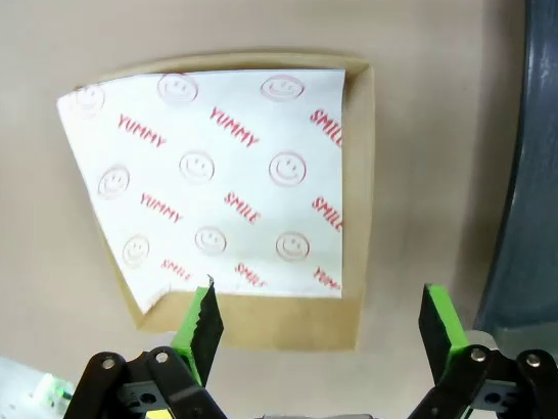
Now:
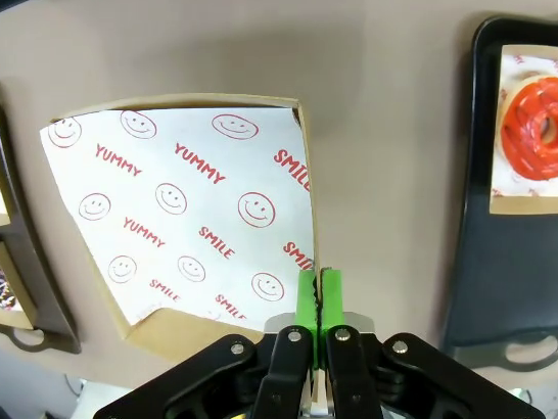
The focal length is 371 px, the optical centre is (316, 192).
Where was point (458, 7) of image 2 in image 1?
out of view
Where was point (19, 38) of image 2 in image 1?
out of view
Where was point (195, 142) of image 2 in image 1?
moved
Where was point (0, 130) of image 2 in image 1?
out of view
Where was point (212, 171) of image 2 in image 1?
moved
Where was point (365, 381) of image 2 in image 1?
on the gripper
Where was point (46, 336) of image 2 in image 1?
out of view
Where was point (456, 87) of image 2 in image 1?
out of view
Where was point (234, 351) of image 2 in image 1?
on the gripper
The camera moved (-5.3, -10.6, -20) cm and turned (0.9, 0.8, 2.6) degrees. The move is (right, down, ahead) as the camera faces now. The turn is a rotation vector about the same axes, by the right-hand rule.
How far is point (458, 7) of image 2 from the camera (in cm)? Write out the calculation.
In image 1: out of view, so can't triangulate
Estimated depth: about 25.6 cm
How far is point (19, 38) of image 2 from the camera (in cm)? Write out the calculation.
In image 1: out of view, so can't triangulate
Estimated depth: about 28.0 cm
